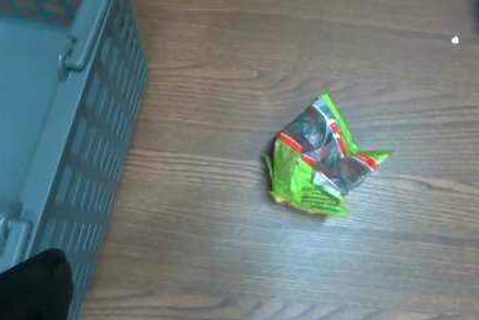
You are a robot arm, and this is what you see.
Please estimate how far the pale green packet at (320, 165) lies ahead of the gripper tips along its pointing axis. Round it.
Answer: It's 34 centimetres.
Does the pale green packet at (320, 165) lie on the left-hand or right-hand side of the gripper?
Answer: For the pale green packet at (320, 165), it's right.
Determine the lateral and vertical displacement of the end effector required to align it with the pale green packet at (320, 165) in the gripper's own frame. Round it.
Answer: Go 4 centimetres to the right and 18 centimetres down.
